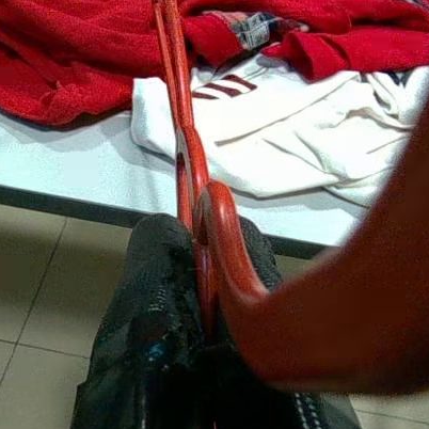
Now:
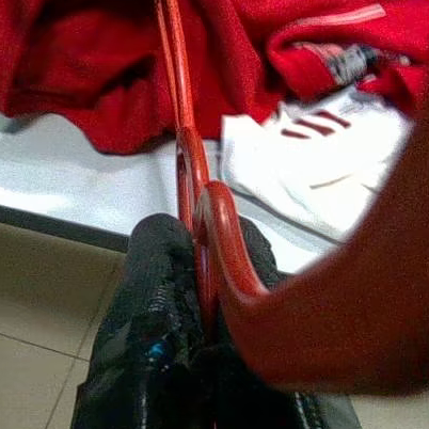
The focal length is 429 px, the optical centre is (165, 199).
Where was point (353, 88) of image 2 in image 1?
[258, 53]
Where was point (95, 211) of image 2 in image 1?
[7, 172]
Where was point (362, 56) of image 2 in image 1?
[265, 23]
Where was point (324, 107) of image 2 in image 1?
[232, 71]
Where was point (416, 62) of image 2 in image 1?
[315, 29]
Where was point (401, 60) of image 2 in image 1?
[301, 27]
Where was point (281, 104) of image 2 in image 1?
[193, 70]
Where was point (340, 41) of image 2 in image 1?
[246, 9]
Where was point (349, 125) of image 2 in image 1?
[255, 87]
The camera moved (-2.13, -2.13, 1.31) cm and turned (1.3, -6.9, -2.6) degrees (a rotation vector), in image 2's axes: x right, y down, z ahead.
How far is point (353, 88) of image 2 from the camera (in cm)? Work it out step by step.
Match in image 1: (258, 53)
Lens distortion: small
With the camera's turn undone = (258, 53) rotated by (-1.3, 6.9, 2.6) degrees = (319, 65)
Parallax in x = 319 - 353 = -34 px
Pixels from centre = 319 - 165 = 154 px
Depth = (focal length × move right - pixels from centre × move ahead) / parallax = (429 × (-2.13) - 154 × 1.31) / (-34) = (-913.77 - 201.74) / (-34) = -1115.51 / (-34) = 32.8 cm
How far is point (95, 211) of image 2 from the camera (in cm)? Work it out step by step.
Match in image 1: (7, 172)
Lens distortion: small
With the camera's turn undone = (7, 172) rotated by (-1.3, 6.9, 2.6) degrees = (65, 177)
Parallax in y = 177 - 211 = -34 px
Pixels from centre = 177 - 199 = -22 px
Depth = (focal length × move down - pixels from centre × move ahead) / parallax = (429 × (-2.13) - (-22) × 1.31) / (-34) = (-913.77 - (-28.82)) / (-34) = -884.95 / (-34) = 26.0 cm
